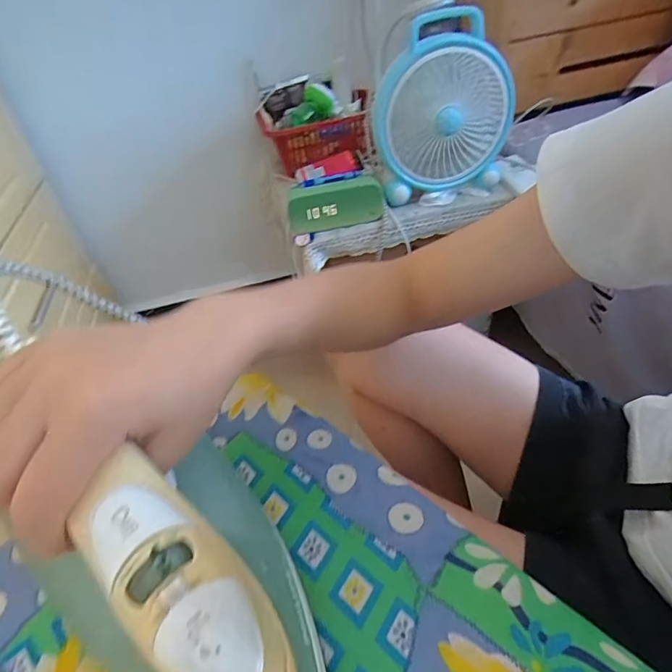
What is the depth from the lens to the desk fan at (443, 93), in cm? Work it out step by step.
Opposite edges: (442, 7), (442, 196)
Actual size across the view ≈ 28.7 cm
Size in pixels = 196 − 7 = 189 px
Focal length ≈ 450 px
Distance from the camera = focal length × actual size / size in pixels = 450 × 28.7 / 189 = 68.3 cm
